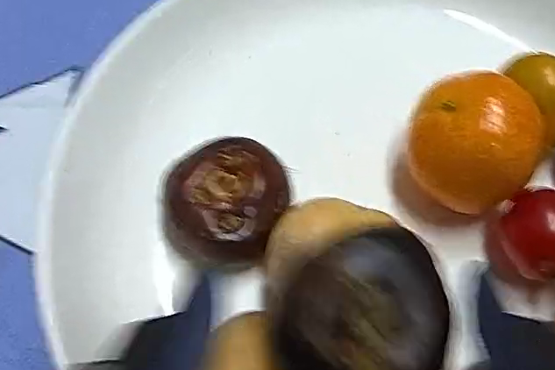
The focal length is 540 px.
Copying the photo's arrangement of the dark brown fruit near [224, 198] and the orange fruit near [477, 127] onto a shelf, which side would the dark brown fruit near [224, 198] occupy, right or left?
Left.
Treating the picture as a map oriented with south at the top, which is further south: the orange fruit near [477, 127] or the dark brown fruit near [224, 198]?
The orange fruit.
If a sideways scanning beam hits the orange fruit near [477, 127] after the dark brown fruit near [224, 198], is it travelling toward the right or left?
Right.
